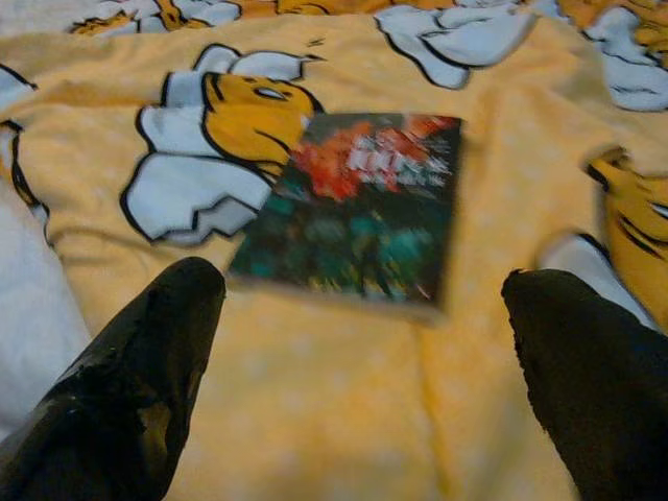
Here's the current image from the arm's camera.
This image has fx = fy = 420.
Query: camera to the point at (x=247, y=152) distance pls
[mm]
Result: 348 millimetres
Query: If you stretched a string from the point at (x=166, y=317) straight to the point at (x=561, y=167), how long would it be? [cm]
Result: 28.1 centimetres
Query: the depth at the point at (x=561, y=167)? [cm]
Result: 28.0 centimetres
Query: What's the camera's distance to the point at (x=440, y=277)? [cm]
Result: 25.1 centimetres
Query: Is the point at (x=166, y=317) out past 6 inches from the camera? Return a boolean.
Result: false
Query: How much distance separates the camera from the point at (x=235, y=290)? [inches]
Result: 10.2 inches
